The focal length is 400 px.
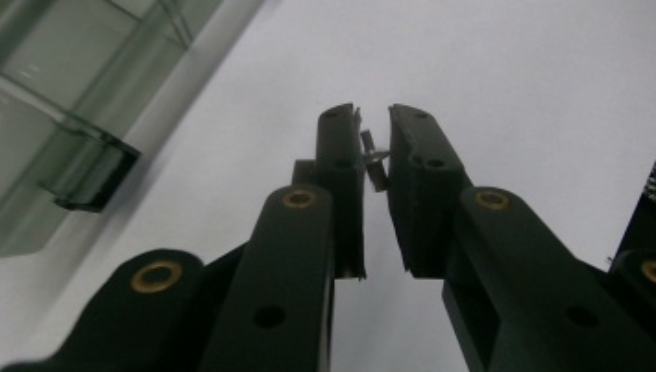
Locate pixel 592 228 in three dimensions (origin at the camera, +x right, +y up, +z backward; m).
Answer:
(0.124, -0.020, -0.181)

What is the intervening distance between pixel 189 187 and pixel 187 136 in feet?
0.068

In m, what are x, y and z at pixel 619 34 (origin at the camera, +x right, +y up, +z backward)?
(0.149, 0.078, -0.194)

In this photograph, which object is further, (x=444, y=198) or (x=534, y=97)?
(x=534, y=97)

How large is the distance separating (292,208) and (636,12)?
226 millimetres

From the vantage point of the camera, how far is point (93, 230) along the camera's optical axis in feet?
0.510

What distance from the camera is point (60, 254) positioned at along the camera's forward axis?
15.3cm

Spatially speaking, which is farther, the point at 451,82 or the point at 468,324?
the point at 451,82

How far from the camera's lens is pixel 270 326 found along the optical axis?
5.8 cm

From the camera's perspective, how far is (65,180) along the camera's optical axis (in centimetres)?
12.5

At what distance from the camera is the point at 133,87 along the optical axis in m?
0.138

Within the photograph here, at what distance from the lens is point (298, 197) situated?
8.3cm

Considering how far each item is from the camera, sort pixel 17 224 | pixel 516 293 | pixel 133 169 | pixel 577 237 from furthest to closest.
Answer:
pixel 577 237
pixel 133 169
pixel 17 224
pixel 516 293

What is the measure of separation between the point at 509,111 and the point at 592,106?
0.150 feet

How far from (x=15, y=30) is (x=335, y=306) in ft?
0.538

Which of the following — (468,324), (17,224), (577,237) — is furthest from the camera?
(577,237)

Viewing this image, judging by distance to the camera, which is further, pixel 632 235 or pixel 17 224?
pixel 632 235

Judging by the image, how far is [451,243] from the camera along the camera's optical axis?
0.087m

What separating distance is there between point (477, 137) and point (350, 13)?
80 millimetres

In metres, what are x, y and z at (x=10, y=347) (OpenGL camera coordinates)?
(-0.112, -0.057, -0.148)

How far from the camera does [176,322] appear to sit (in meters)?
0.056

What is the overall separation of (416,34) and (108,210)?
0.486ft

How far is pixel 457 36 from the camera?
0.182 metres
